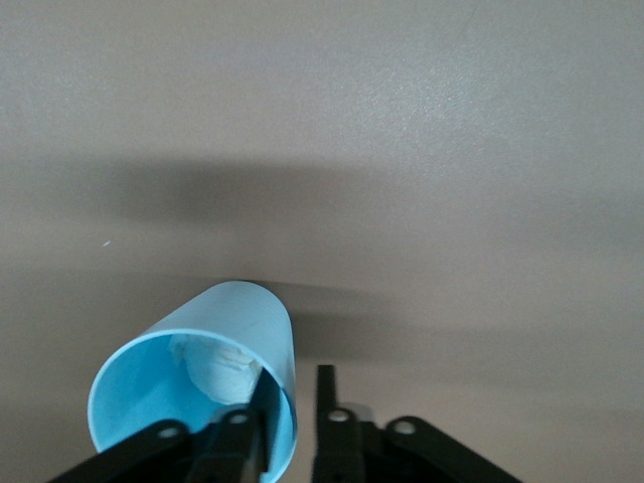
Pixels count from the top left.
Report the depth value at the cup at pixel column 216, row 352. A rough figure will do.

20 cm

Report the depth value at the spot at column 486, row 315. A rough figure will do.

21 cm

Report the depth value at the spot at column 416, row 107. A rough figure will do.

19 cm

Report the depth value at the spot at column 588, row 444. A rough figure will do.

23 cm

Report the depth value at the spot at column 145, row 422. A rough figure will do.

17 cm

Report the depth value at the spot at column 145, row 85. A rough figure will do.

19 cm

